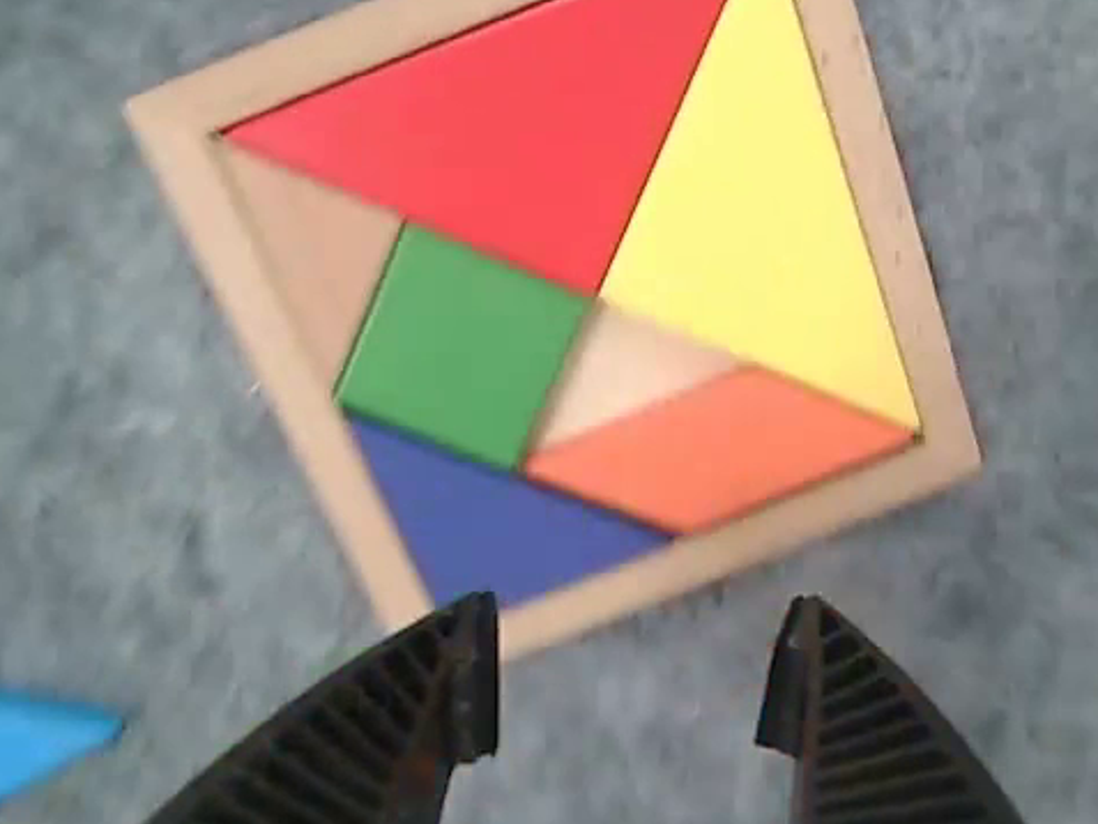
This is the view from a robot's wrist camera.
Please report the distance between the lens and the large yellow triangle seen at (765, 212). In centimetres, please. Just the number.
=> 20
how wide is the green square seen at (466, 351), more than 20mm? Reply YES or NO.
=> YES
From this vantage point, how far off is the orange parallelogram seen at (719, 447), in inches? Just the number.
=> 8
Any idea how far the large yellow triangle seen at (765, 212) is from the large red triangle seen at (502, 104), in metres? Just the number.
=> 0.05
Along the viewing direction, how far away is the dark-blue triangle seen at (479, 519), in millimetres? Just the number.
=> 206
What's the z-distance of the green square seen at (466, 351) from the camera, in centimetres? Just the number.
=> 20
